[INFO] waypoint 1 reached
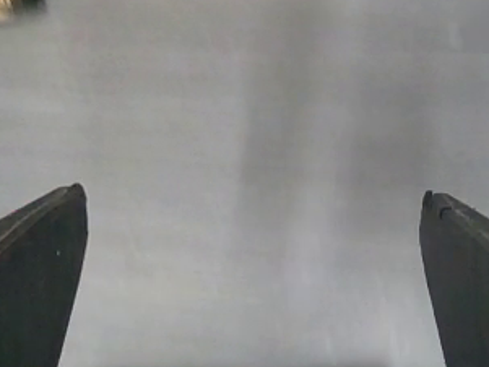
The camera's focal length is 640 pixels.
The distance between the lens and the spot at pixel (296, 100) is twenty-six centimetres.
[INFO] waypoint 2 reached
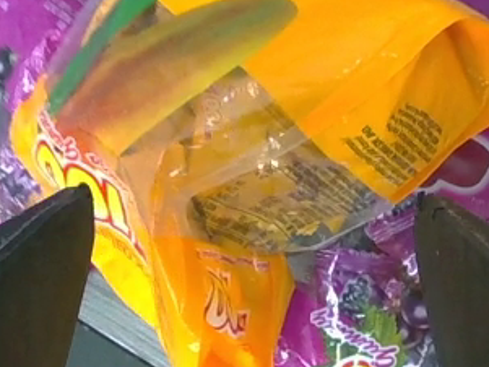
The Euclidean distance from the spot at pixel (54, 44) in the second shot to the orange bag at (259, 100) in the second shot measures twelve centimetres.
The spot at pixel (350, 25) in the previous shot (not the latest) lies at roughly twenty-five centimetres from the camera.
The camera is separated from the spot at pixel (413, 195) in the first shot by twenty-five centimetres.
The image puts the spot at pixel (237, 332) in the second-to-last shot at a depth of twenty-seven centimetres.
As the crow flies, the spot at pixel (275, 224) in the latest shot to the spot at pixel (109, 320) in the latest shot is nineteen centimetres.
